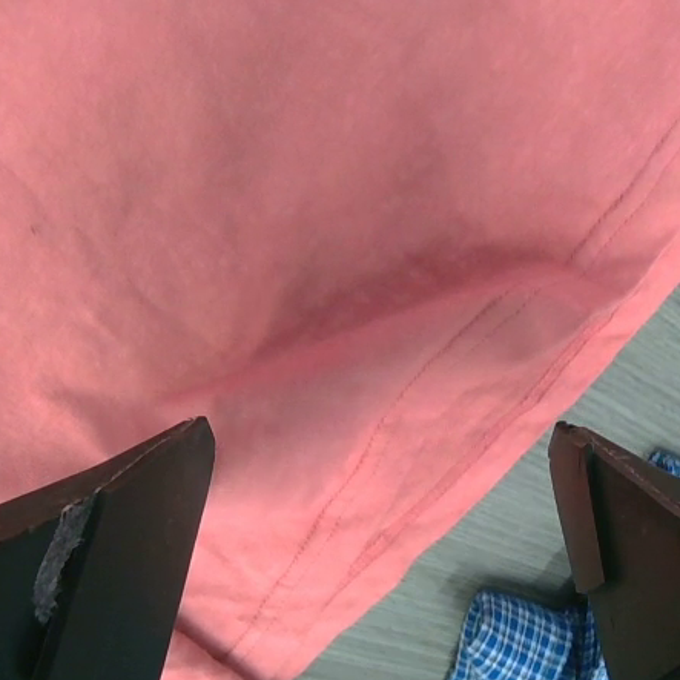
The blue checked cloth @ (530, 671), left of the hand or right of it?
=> Right, I think.
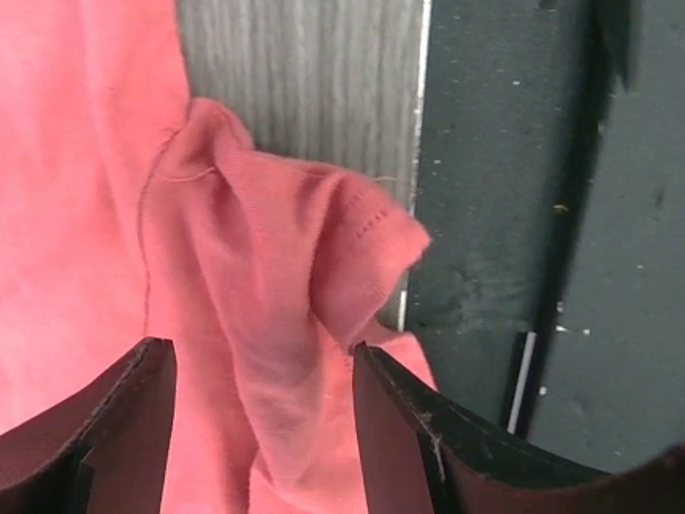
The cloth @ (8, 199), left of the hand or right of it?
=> Left, I think.
